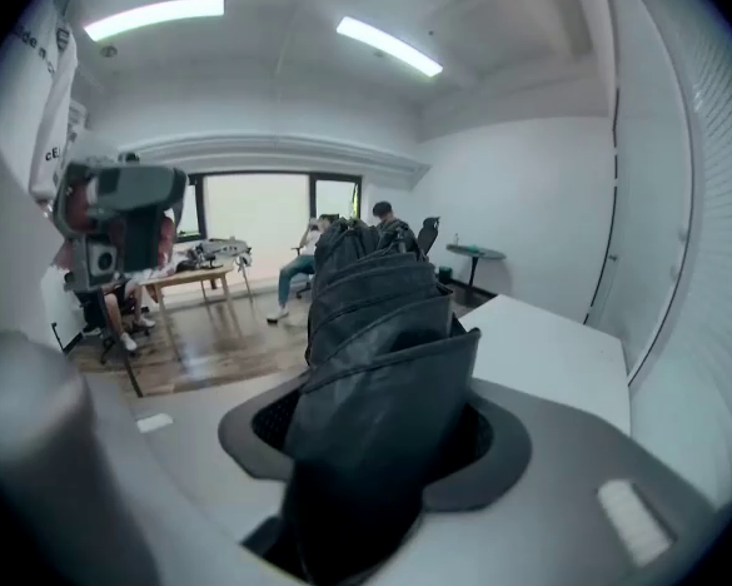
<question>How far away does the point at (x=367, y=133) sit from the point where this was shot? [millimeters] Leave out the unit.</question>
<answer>2512</answer>
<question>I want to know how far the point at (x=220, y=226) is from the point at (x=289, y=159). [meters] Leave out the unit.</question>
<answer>1.444</answer>
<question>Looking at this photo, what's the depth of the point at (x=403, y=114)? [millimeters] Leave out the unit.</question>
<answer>2607</answer>
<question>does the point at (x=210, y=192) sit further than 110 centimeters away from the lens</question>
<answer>yes</answer>
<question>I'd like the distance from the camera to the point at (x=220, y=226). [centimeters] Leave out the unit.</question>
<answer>242.6</answer>
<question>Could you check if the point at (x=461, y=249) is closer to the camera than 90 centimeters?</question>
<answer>no</answer>
